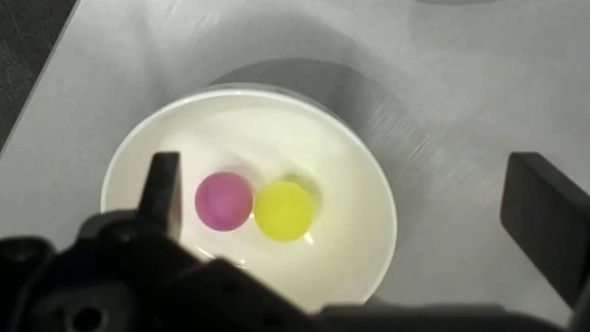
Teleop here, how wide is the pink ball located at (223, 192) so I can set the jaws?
roughly 1.5 inches
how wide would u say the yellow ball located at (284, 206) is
roughly 1.6 inches
